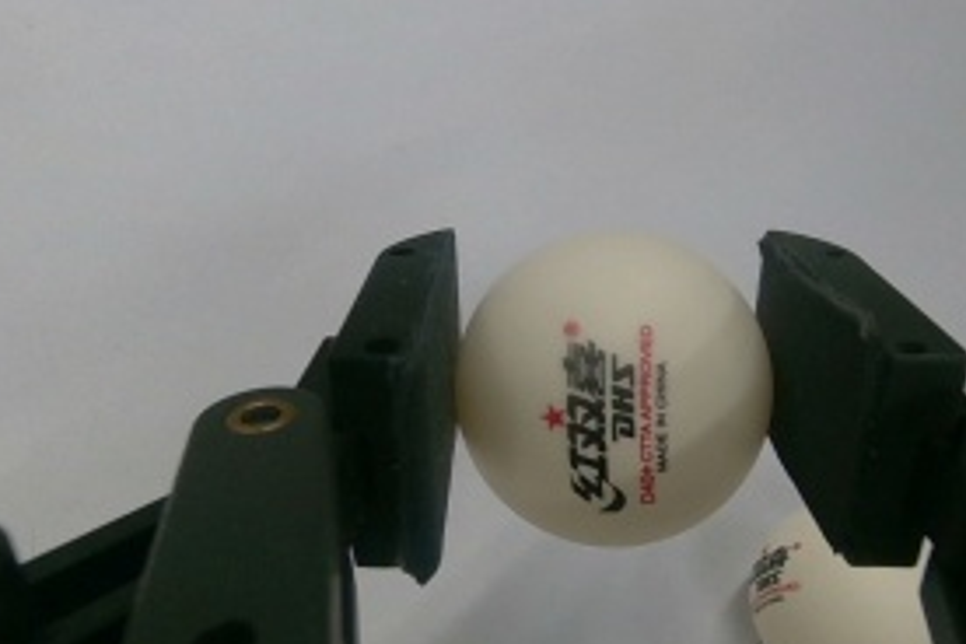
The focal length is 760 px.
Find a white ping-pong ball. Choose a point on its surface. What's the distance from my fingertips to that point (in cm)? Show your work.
Where the fingertips would meet: at (593, 327), depth ≈ 10.8 cm
White ping-pong ball: at (614, 365), depth ≈ 9.3 cm
Forward = object depth - fingertip depth = 9.3 - 10.8 = -1.5 cm
Right of the fingertips ≈ 0.2 cm
Down from the fingertips ≈ 0.5 cm
Total distance = √(forward² + right² + down²) = √((-1.5)² + 0.2² + 0.5²) = 1.6 cm
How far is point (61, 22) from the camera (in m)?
0.227
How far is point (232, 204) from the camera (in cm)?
20.3
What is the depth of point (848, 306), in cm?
8.9
